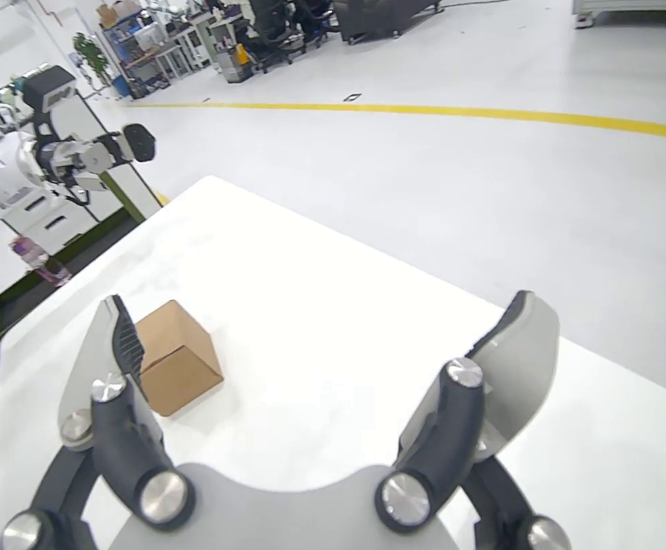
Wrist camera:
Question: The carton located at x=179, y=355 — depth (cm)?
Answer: Roughly 32 cm from the viewpoint.

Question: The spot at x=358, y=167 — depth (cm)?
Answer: Roughly 170 cm from the viewpoint.

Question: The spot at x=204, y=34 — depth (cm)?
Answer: Roughly 325 cm from the viewpoint.

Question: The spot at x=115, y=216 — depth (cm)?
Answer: Roughly 109 cm from the viewpoint.

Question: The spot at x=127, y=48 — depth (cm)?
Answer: Roughly 357 cm from the viewpoint.

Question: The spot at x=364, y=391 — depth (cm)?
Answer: Roughly 32 cm from the viewpoint.

